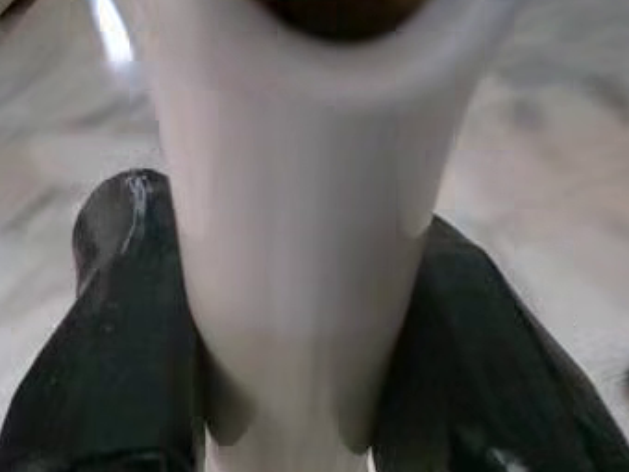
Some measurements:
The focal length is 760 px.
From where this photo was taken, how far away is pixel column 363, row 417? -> Around 80 mm
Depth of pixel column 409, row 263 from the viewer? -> Around 66 mm
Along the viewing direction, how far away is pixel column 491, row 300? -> Around 73 mm
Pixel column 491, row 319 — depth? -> Around 70 mm
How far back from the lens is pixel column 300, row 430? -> Around 79 mm
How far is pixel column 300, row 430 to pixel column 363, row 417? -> Around 7 mm
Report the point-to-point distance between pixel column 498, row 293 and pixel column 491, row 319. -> Around 4 mm
